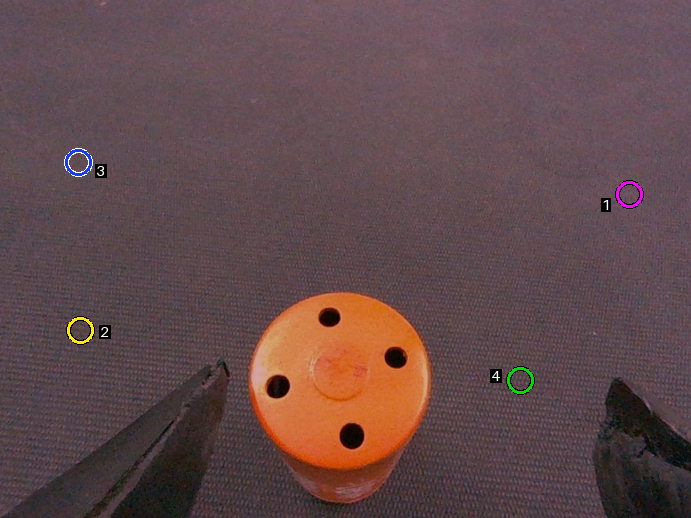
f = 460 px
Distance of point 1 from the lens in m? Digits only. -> 0.266
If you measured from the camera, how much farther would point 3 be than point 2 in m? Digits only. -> 0.065
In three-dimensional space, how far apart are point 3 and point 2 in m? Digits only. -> 0.115
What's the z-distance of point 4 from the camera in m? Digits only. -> 0.194
